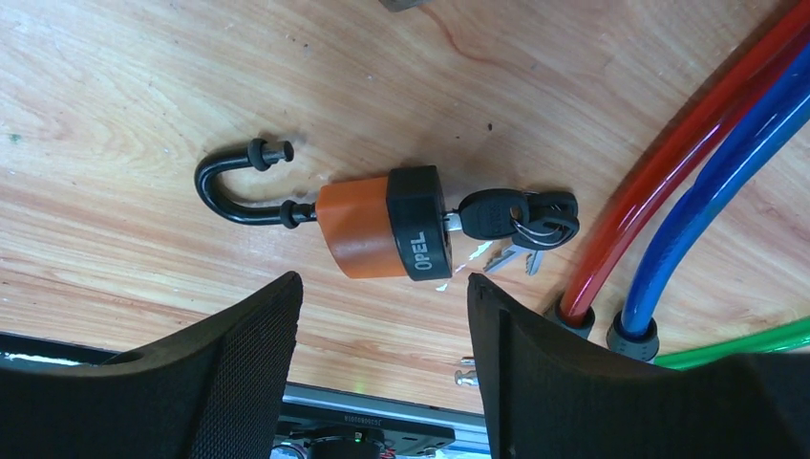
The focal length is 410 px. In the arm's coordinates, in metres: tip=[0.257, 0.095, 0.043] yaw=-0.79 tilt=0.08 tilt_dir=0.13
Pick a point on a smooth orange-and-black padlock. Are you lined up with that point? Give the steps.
Smooth orange-and-black padlock: at (378, 215)
Spot straight below the gripper: (384, 272)
Offset right in the picture ~ -0.002 m
Offset up in the picture ~ 0.027 m
Picture right, in the arm's axes = (cos(yaw), sin(yaw)) = (cos(-0.79), sin(-0.79)) = (0.704, -0.710)
Picture up, in the arm's axes = (-sin(yaw), cos(yaw)) = (0.710, 0.704)
Move = offset right * picture right + offset up * picture up = -0.002 * (0.704, -0.710) + 0.027 * (0.710, 0.704) = (0.018, 0.020) m
New position = tip + move = (0.257, 0.095) + (0.018, 0.020) = (0.275, 0.115) m
Length of the move = sqrt(0.018**2 + 0.020**2) = 0.027 m
Lined up (within 0.02 m)? 0.027 >= 0.02, so no
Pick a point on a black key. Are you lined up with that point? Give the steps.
Black key: at (496, 206)
Spot straight below the gripper: (384, 272)
Offset right in the picture ~ 0.038 m
Offset up in the picture ~ 0.027 m
Picture right, in the arm's axes = (cos(yaw), sin(yaw)) = (cos(-0.79), sin(-0.79)) = (0.704, -0.710)
Picture up, in the arm's axes = (-sin(yaw), cos(yaw)) = (0.710, 0.704)
Move = offset right * picture right + offset up * picture up = 0.038 * (0.704, -0.710) + 0.027 * (0.710, 0.704) = (0.046, -0.008) m
New position = tip + move = (0.257, 0.095) + (0.046, -0.008) = (0.303, 0.087) m
Length of the move = sqrt(0.046**2 + (-0.008)**2) = 0.047 m
Lined up (within 0.02 m)? 0.047 >= 0.02, so no
